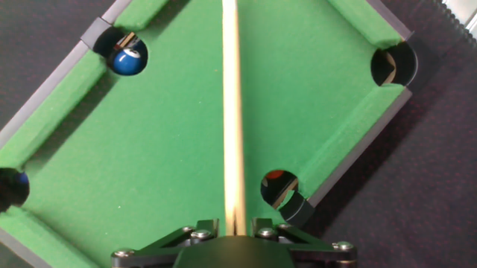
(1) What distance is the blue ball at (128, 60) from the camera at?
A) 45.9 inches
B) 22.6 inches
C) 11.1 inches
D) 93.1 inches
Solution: C
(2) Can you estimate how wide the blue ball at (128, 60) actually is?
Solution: 0.9 inches.
